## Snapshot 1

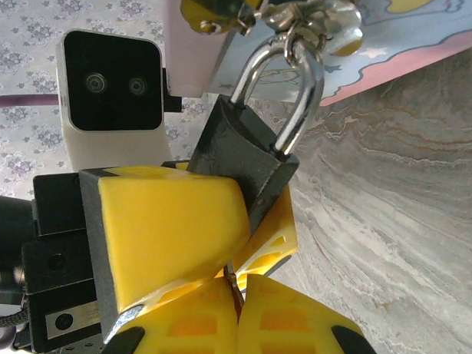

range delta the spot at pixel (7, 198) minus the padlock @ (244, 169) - 4.0 in
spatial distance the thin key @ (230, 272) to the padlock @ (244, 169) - 1.3 in
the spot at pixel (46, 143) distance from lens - 25.9 in
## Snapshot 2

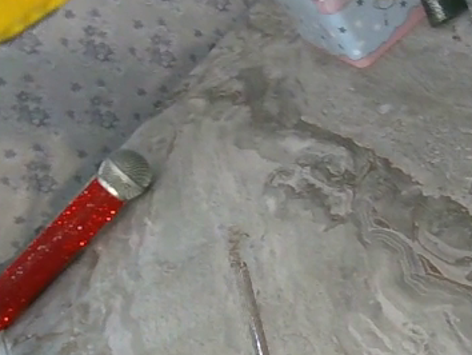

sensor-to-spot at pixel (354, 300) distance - 11.8 in
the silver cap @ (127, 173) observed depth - 20.8 in
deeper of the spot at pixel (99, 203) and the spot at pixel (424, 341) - the spot at pixel (99, 203)
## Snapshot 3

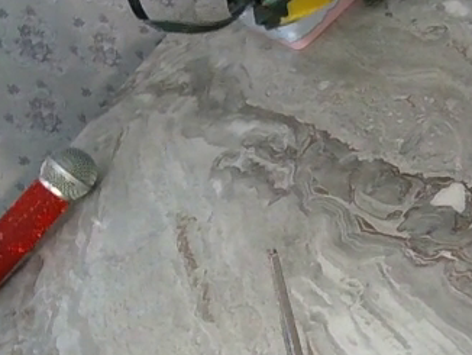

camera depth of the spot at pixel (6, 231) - 22.0 in
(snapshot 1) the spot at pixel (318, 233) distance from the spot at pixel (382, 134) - 3.4 in
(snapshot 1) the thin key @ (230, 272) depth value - 3.5 in
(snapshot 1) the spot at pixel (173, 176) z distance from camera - 3.1 in
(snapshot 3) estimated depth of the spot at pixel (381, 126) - 14.6 in
